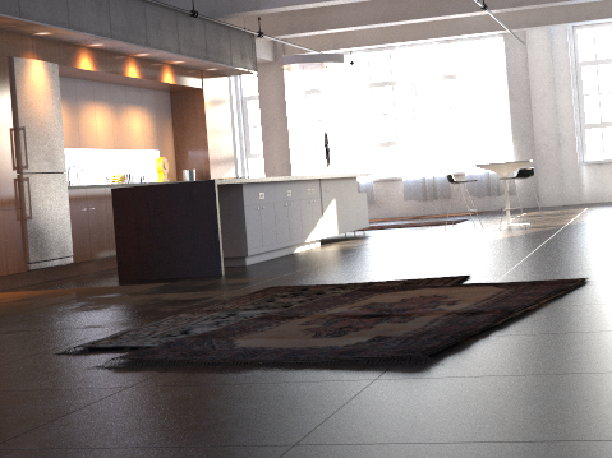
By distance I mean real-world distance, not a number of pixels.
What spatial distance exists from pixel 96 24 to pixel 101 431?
372 inches

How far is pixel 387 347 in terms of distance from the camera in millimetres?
5305

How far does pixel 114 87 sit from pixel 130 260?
459cm

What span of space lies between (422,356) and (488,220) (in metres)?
14.7

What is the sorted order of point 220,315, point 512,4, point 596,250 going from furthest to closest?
point 512,4, point 596,250, point 220,315

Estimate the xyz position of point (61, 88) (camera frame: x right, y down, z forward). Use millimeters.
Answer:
(-3045, -1755, 14100)

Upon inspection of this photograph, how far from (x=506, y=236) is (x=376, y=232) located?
422 centimetres

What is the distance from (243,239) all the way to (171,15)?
4.01 m

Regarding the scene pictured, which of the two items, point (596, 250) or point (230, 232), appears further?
point (230, 232)

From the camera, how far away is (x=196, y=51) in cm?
1566

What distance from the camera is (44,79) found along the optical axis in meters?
12.5

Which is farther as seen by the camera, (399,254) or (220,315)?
(399,254)

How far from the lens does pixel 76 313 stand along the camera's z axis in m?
8.59

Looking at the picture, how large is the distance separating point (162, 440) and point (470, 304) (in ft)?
10.8

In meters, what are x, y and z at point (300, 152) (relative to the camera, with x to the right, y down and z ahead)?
(-0.11, -1.72, 25.25)

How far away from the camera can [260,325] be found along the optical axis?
6584 mm

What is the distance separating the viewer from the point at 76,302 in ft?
31.1

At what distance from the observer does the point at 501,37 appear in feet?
78.8

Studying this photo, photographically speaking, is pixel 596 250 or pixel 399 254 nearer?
pixel 596 250

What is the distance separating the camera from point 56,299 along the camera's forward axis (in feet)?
33.0

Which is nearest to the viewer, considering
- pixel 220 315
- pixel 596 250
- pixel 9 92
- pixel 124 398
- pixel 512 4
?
pixel 124 398

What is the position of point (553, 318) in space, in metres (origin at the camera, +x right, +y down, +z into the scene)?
(1.33, 0.48, 6.06)

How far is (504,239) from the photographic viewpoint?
44.3 feet
